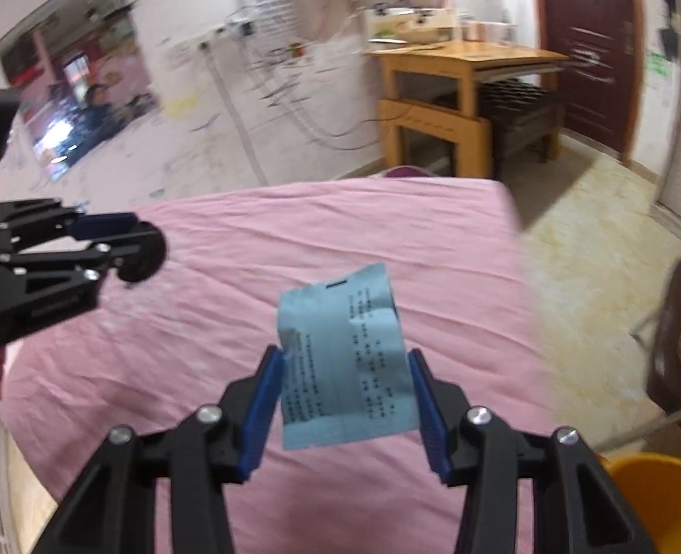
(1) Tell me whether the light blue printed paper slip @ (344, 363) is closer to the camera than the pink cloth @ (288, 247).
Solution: Yes.
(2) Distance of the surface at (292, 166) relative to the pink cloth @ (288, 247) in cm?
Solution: 133.1
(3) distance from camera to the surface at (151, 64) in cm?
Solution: 84.4
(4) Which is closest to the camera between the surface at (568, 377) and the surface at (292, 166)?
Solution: surface at (568, 377)
